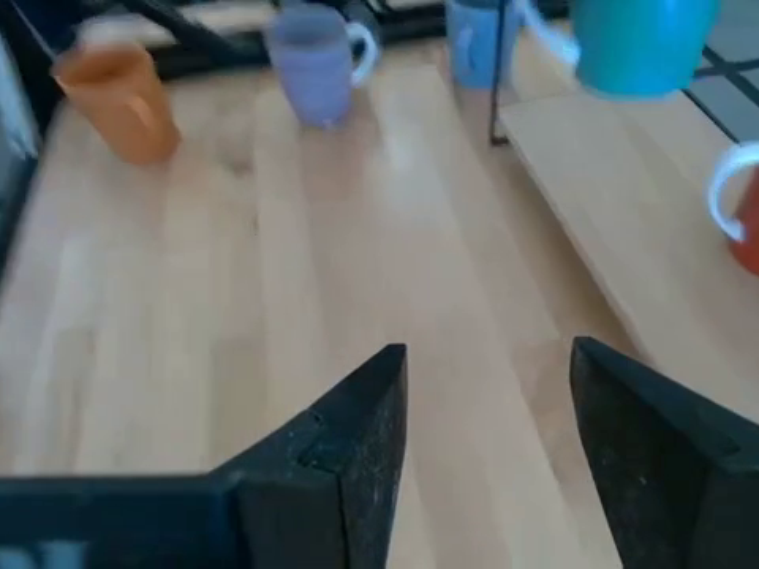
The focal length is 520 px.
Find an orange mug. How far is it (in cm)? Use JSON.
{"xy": [108, 79], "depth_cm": 52.5}
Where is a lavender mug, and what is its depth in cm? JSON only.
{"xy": [312, 37], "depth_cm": 54.5}
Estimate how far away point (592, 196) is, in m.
0.45
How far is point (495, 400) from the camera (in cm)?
38.6
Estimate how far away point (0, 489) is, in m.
0.04
